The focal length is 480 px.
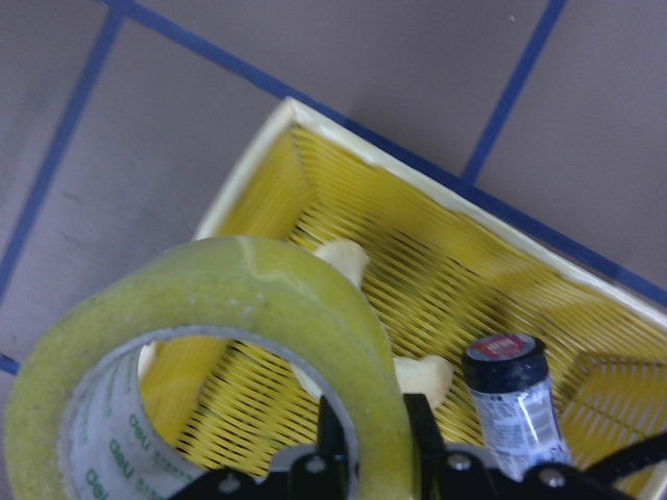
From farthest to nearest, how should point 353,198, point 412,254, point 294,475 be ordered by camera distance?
point 412,254 → point 353,198 → point 294,475

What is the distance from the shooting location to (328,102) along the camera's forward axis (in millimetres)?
301

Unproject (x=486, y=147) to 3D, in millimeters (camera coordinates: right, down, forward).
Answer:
(96, -66, 307)

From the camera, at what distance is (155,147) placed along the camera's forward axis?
301 mm

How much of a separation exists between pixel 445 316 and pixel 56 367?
0.779 feet

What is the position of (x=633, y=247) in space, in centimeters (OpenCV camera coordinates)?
(19.6, -0.3, 31.7)

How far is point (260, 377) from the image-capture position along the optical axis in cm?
31.2

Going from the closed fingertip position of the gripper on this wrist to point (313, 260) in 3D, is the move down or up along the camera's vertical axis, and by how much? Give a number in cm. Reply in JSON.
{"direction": "up", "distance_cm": 5.5}

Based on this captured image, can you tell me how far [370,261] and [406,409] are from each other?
0.536 feet

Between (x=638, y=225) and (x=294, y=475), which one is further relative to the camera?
(x=638, y=225)

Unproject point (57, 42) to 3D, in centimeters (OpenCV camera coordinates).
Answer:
(-16.8, -12.8, 29.2)

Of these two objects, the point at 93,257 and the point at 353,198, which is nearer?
the point at 353,198

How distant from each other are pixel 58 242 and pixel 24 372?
0.691ft

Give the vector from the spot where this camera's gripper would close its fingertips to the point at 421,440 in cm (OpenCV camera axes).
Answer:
(1.1, -0.8, -3.2)

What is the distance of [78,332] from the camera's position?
0.120 m

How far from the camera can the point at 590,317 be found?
0.929 ft

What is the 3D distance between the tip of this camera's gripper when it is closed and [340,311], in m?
0.055

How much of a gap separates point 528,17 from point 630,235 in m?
0.155

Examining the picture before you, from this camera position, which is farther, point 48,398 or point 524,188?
point 524,188

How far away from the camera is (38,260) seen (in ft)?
1.009

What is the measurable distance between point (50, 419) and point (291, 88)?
0.759ft

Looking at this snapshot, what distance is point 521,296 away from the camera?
0.999ft

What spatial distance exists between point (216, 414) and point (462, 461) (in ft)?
0.772

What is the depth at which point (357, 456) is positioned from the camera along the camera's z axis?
0.423ft

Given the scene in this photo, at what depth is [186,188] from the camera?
30.5 centimetres

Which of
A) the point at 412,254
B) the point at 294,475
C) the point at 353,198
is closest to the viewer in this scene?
the point at 294,475

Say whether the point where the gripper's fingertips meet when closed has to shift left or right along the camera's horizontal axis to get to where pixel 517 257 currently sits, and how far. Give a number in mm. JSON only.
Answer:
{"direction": "right", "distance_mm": 87}
